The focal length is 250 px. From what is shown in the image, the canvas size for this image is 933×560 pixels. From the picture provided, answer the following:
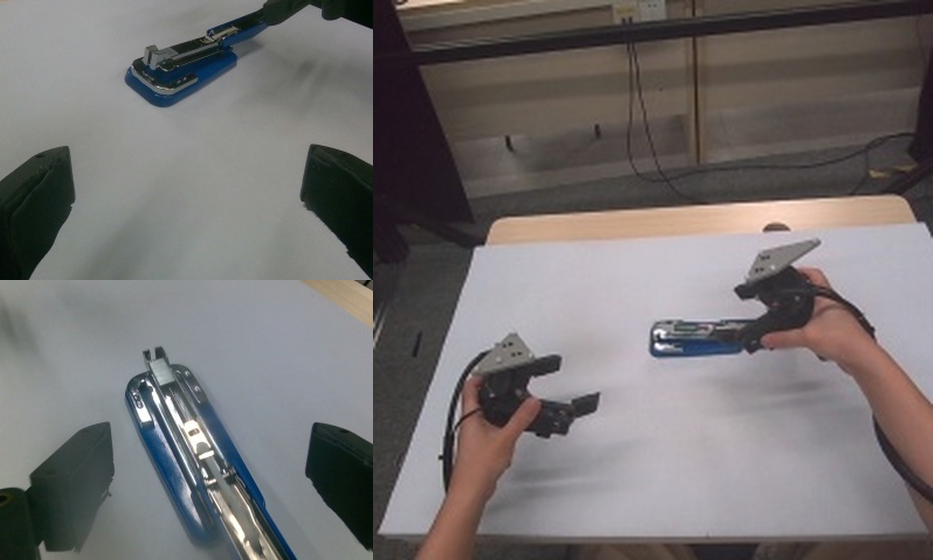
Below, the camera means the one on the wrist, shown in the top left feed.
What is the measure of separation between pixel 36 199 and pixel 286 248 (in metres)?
0.154

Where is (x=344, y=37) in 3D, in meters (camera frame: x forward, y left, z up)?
(0.444, -0.260, 0.169)

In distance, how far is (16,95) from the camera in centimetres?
19.6

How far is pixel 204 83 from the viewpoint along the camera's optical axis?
258mm

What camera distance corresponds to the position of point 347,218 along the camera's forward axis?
0.256ft

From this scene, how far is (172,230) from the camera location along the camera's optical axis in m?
0.156

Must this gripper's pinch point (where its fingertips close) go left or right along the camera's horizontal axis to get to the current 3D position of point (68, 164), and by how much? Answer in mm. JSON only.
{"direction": "left", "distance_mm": 39}

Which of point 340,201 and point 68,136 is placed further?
point 68,136

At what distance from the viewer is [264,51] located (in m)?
0.346

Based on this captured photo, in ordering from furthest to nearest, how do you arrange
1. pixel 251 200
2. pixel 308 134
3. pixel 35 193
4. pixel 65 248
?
pixel 308 134 → pixel 251 200 → pixel 65 248 → pixel 35 193

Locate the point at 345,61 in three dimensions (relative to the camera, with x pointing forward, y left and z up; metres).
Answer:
(0.382, -0.225, 0.112)

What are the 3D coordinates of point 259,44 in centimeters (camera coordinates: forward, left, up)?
(35.7, -9.9, 13.0)

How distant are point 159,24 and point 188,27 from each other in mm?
40

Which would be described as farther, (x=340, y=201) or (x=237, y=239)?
(x=237, y=239)

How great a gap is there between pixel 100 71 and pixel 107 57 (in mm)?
27

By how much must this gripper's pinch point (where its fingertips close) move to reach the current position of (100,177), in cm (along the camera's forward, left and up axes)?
(5.2, 5.6, -1.8)

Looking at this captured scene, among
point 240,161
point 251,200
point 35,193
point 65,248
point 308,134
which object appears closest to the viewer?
point 35,193

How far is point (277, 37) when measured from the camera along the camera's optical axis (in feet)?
1.269

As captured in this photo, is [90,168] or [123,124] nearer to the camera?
[90,168]

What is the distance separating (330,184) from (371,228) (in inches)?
0.61

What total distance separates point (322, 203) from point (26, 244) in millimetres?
89

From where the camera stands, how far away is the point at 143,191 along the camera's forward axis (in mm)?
168

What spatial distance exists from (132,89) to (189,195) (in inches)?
4.60

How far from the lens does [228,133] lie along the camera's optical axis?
0.225 metres

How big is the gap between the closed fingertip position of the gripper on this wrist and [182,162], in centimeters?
7.8

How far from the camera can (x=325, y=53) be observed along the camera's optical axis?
1.273ft

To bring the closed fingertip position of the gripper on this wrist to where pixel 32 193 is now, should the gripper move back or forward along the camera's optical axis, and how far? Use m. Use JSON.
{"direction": "back", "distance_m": 0.050}
